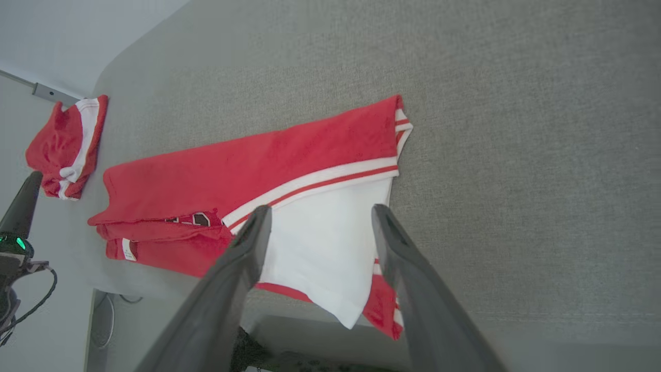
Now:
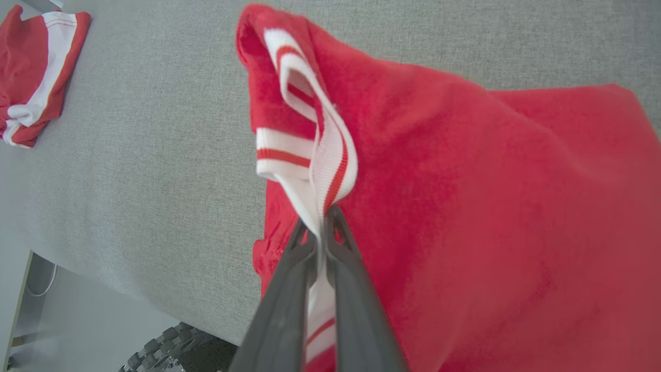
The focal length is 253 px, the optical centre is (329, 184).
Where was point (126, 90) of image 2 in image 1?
[135, 136]
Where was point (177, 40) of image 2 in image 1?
[162, 93]
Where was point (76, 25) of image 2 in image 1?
[99, 105]
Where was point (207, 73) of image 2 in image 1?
[181, 107]
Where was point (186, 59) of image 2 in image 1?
[168, 103]
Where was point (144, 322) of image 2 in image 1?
hidden
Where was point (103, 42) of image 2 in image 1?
[117, 111]
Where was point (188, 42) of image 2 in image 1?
[168, 92]
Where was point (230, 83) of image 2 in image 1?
[194, 108]
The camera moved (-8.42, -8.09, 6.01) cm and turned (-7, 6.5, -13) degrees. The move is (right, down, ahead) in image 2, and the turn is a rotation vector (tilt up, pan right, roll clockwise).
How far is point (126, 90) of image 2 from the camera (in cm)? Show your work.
Same point in image 1: (135, 136)
Lens distortion: too large to triangulate
Depth by eye: about 25.1 cm
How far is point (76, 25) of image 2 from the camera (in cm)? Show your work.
Same point in image 1: (99, 105)
Lens distortion: too large to triangulate
Depth by eye: about 30.5 cm
